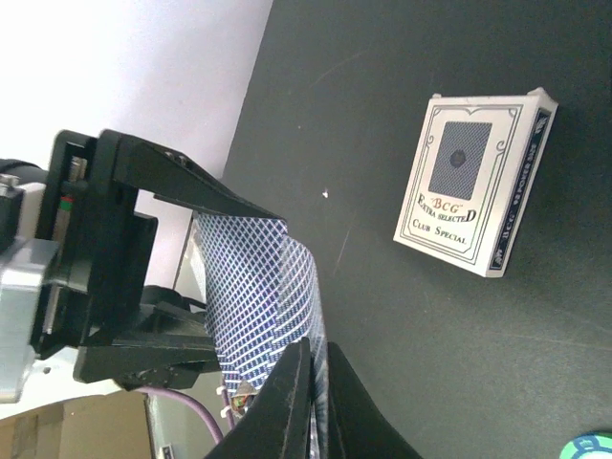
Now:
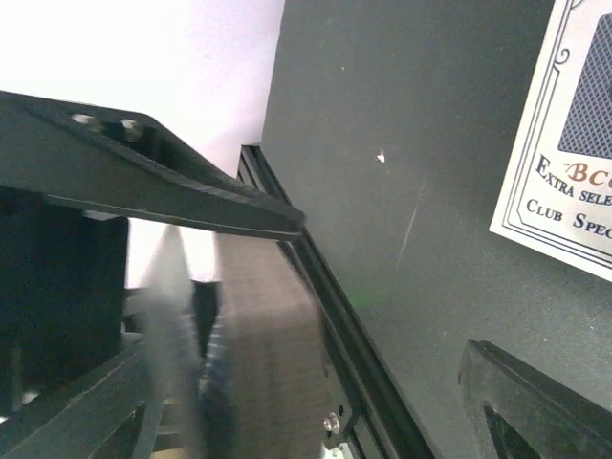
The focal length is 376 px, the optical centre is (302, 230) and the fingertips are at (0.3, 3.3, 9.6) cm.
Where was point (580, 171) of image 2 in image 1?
[438, 203]
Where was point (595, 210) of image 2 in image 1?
[444, 224]
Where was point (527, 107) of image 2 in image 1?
[413, 166]
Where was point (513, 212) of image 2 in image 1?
[405, 228]
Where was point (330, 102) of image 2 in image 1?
[287, 151]
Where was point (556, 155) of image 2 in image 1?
[427, 193]
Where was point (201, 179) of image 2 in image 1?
[227, 193]
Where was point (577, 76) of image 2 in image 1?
[436, 151]
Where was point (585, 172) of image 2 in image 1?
[440, 203]
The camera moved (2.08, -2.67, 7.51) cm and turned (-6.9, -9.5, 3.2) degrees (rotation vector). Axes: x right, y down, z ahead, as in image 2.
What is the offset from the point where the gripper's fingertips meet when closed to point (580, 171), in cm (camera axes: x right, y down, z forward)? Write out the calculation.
Same point in image 1: (438, 203)
Lens distortion: small
Corrected for the turn = (438, 203) rotated by (6.9, 9.5, -3.2) degrees = (514, 143)
Shift in x = 514 − 580 = -66 px
Pixels from centre = 514 − 302 = 212 px
Depth = (focal length × move right − pixels from centre × move ahead) / shift = (376 × 2.08 − 212 × 7.51) / (-66) = (782.08 − 1592.12) / (-66) = -810.04 / (-66) = 12.3 cm
Right of the camera ≈ 9.3 cm
Down from the camera ≈ -1.9 cm
From the fingertips = (right, down, depth) − fingertips = (9.3, -1.9, 12.3) − (0.3, 3.3, 9.6) = (9.0, -5.2, 2.7) cm
Is that point where the fingertips would close? no
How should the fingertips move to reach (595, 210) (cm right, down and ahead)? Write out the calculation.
Same point in image 1: (444, 224)
Lens distortion: small
Corrected for the turn = (444, 224) rotated by (6.9, 9.5, -3.2) degrees = (521, 165)
Shift in x = 521 − 595 = -74 px
Pixels from centre = 521 − 302 = 219 px
Depth = (focal length × move right − pixels from centre × move ahead) / shift = (376 × 2.08 − 219 × 7.51) / (-74) = (782.08 − 1644.69) / (-74) = -862.61 / (-74) = 11.7 cm
Right of the camera ≈ 9.3 cm
Down from the camera ≈ -0.6 cm
From the fingertips = (right, down, depth) − fingertips = (9.3, -0.6, 11.7) − (0.3, 3.3, 9.6) = (9.0, -3.9, 2.1) cm
Is that point where the fingertips would close? no
